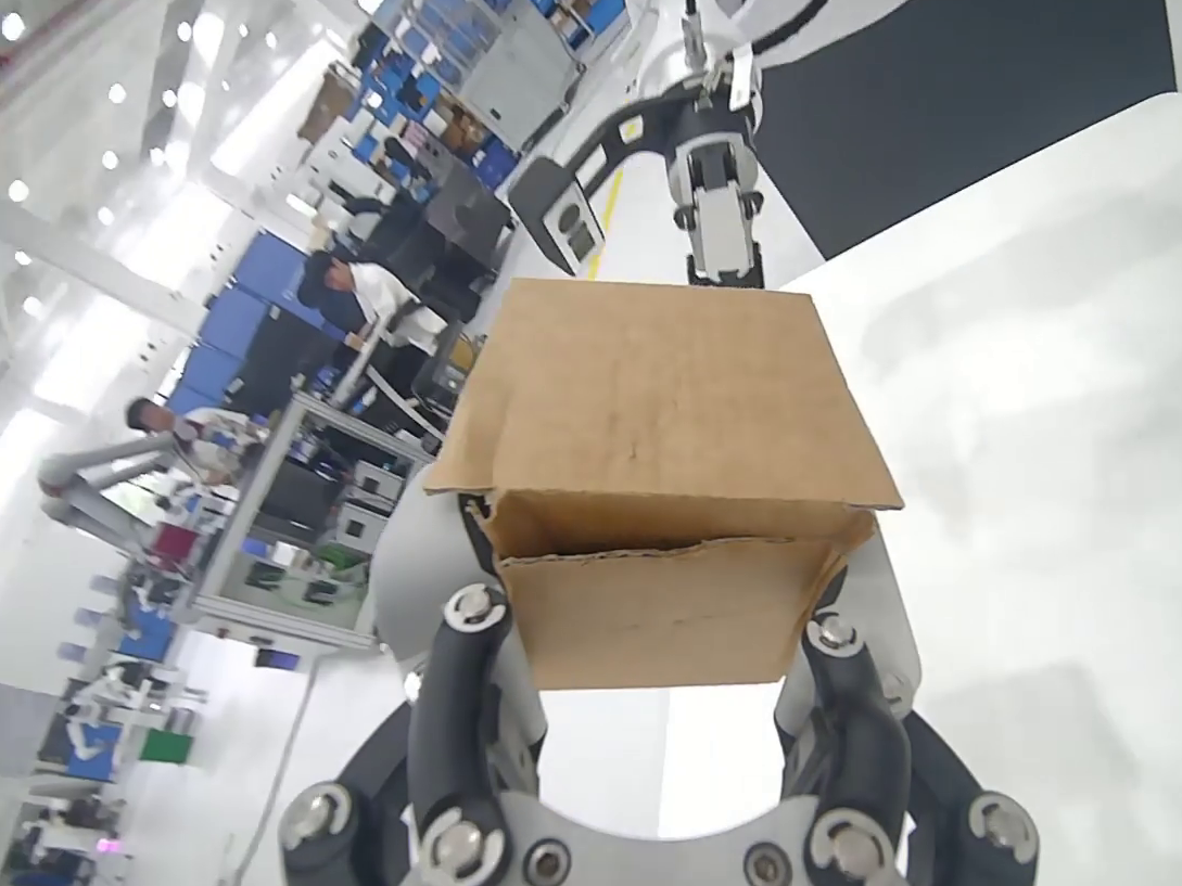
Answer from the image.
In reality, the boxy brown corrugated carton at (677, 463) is 0.08 m wide.
